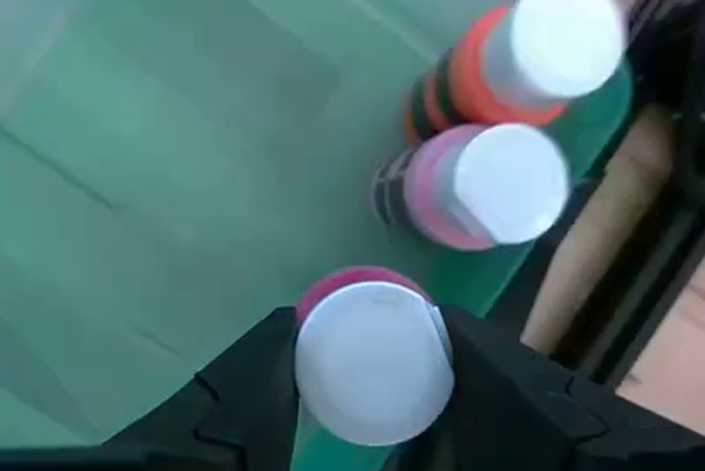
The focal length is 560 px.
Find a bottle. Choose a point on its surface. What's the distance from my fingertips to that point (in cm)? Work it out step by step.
Where the fingertips would meet: pixel (380, 335), depth ≈ 10.9 cm
Bottle: pixel (539, 51), depth ≈ 12.3 cm
Ahead = object depth - fingertip depth = 12.3 - 10.9 = 1.4 cm
Right of the fingertips ≈ 3.7 cm
Down from the fingertips ≈ -6.1 cm
Total distance = √(ahead² + right² + down²) = √(1.4² + 3.7² + (-6.1)²) = 7.3 cm
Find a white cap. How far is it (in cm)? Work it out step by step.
Pixel: (372, 357)
Edge pixels: (374, 283), (374, 444)
Size in the image = 444 - 283 = 161 px
Physical size ≈ 2.6 cm
Distance from the camera = focal length · physical size / size in the image = 560 · 2.6 / 161 = 9.0 cm
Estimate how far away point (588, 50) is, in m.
0.12
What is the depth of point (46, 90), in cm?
21.1
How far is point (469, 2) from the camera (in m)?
0.22
